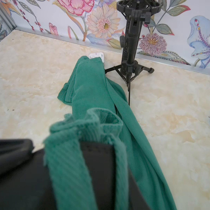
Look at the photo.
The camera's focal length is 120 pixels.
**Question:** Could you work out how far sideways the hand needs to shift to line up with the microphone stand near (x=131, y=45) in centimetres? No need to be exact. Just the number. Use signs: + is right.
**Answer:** +5

